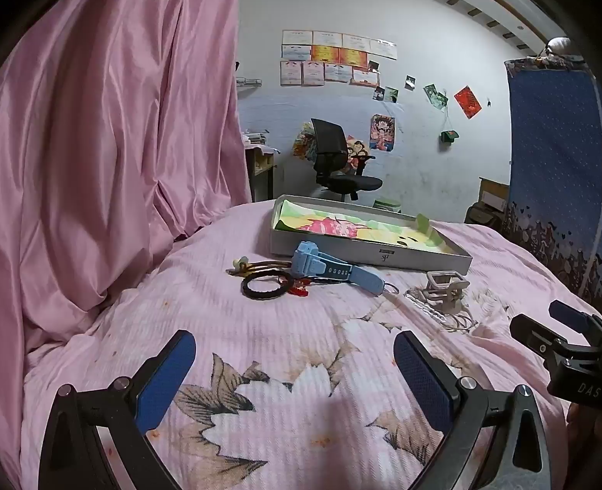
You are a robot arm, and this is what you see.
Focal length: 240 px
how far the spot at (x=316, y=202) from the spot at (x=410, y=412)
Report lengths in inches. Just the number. 19.4
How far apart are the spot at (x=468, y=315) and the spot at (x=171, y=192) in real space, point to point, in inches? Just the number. 35.2
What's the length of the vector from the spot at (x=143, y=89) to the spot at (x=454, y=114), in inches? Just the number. 109.3
